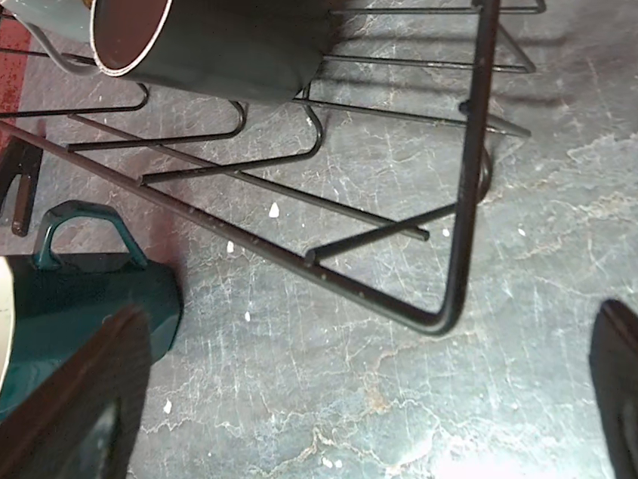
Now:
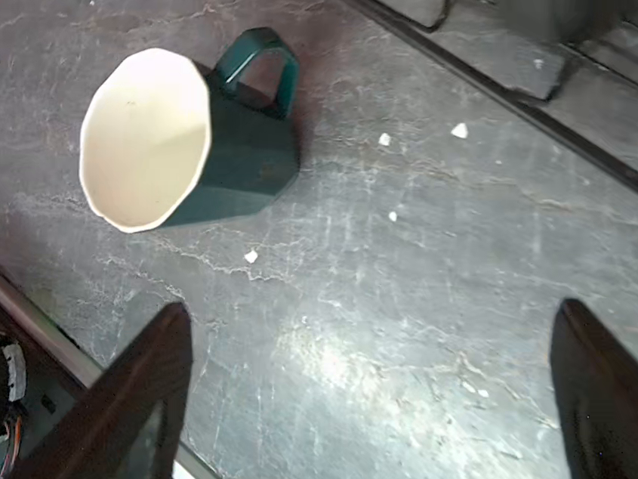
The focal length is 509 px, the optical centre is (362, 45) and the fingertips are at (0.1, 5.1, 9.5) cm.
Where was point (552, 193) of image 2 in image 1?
[342, 235]
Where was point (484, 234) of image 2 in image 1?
[307, 300]
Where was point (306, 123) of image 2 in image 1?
[181, 261]
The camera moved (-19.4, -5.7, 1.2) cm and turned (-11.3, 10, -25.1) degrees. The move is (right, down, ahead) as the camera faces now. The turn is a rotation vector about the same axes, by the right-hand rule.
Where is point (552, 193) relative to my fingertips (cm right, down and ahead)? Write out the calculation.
Same point in image 1: (342, 235)
Lens distortion: small
Without the rotation = (342, 235) rotated by (11.3, -10, 25.1) degrees = (200, 90)
Disparity in x = 200 - 552 = -352 px
Pixels from centre = 200 - 362 = -162 px
Depth = (focal length × move right - pixels from centre × move ahead) / disparity = (509 × (-19.4) - (-162) × 1.2) / (-352) = (-9874.6 - (-194.4)) / (-352) = -9680.2 / (-352) = 27.5 cm
Right of the camera ≈ 10.3 cm
Down from the camera ≈ 7.5 cm
Offset = (right, down, depth) - fingertips = (10.3, 7.5, 27.5) - (0.1, 5.1, 9.5) = (10.2, 2.4, 18.0) cm
Between the fingers? no
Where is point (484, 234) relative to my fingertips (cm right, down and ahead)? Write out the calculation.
Same point in image 1: (307, 300)
Lens distortion: small
Without the rotation = (307, 300) rotated by (11.3, -10, 25.1) degrees = (143, 132)
Disparity in x = 143 - 484 = -341 px
Pixels from centre = 143 - 362 = -219 px
Depth = (focal length × move right - pixels from centre × move ahead) / disparity = (509 × (-19.4) - (-219) × 1.2) / (-341) = (-9874.6 - (-262.8)) / (-341) = -9611.8 / (-341) = 28.2 cm
Right of the camera ≈ 6.7 cm
Down from the camera ≈ 9.8 cm
Offset = (right, down, depth) - fingertips = (6.7, 9.8, 28.2) - (0.1, 5.1, 9.5) = (6.6, 4.7, 18.7) cm
Between the fingers? no
